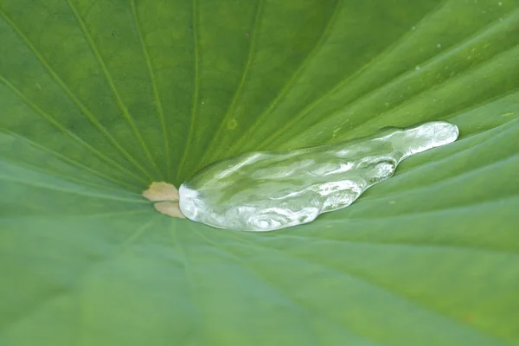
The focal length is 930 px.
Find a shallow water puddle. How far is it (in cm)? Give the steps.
Position in the image: (301, 178)
Edges: (156, 207), (457, 137)
Size in pixels = √((457 - 156)² + (207 - 137)²) = 309 px
Physical size ≈ 9.0 cm
Depth = focal length · physical size / size in pixels = 930 · 9.0 / 309 = 27.1 cm
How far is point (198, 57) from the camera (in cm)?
30.6
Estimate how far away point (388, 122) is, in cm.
29.3
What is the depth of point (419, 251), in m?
0.206
